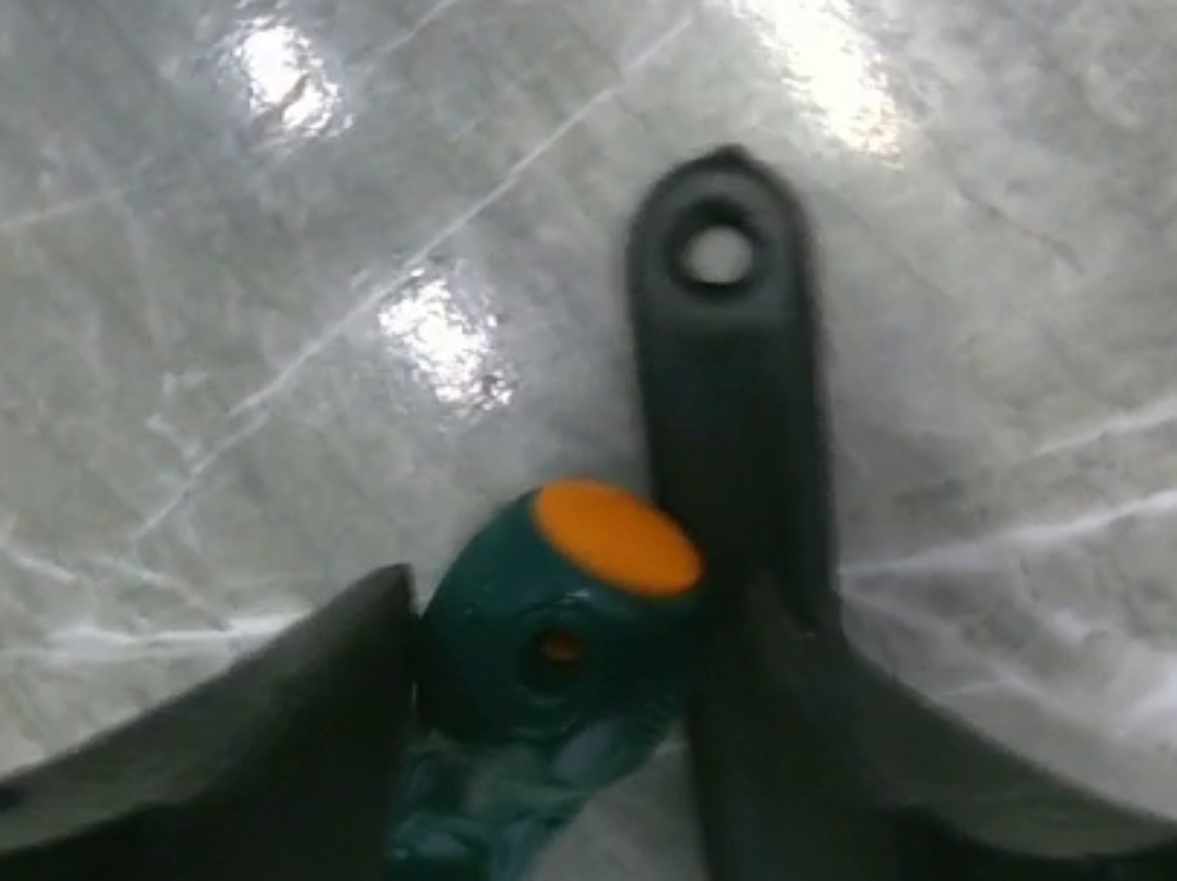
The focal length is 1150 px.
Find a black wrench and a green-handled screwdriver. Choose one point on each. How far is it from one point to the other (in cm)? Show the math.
Black wrench: at (730, 405), depth ≈ 14.9 cm
Green-handled screwdriver: at (547, 696), depth ≈ 13.2 cm
Difference across the image ≈ 4.1 cm
Depth difference = 14.9 − 13.2 = 1.7 cm
Total distance = √(difference across the image² + depth difference²) = √(4.1² + 1.7²) = 4.4 cm
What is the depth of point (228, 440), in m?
0.167
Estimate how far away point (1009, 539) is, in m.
0.154
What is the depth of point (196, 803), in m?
0.076
